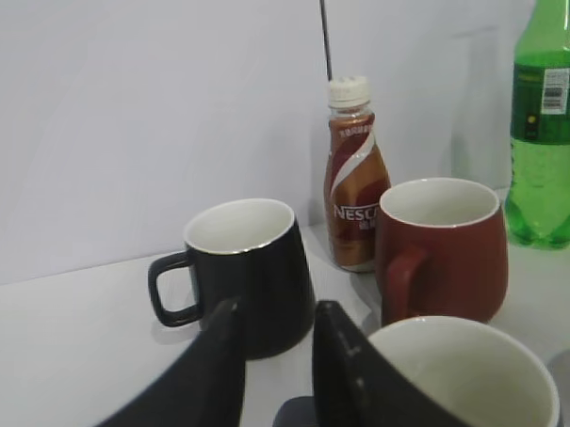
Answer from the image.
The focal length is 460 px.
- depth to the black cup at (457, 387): 207 millimeters
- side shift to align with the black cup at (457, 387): 81 millimeters right
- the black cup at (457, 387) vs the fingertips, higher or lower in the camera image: lower
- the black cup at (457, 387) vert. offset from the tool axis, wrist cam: 74 millimeters down
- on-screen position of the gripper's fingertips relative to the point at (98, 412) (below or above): above
